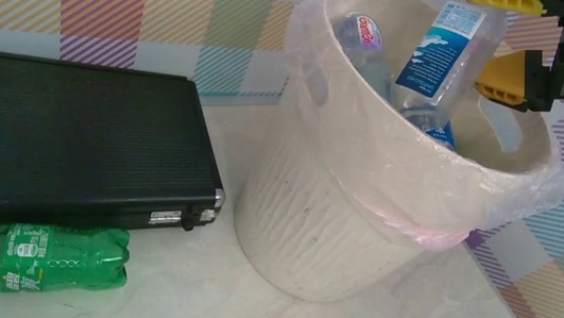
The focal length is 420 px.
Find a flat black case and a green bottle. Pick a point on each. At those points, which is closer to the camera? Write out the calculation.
Flat black case: pixel (90, 153), depth ~ 42.7 cm
Green bottle: pixel (58, 260), depth ~ 36.2 cm
Compare the depths: 36.2 < 42.7
Closer to the camera: green bottle
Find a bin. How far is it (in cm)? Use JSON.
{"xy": [313, 217], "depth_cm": 39.7}
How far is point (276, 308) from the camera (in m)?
0.49
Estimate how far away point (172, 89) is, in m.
0.53
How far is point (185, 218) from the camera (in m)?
0.47
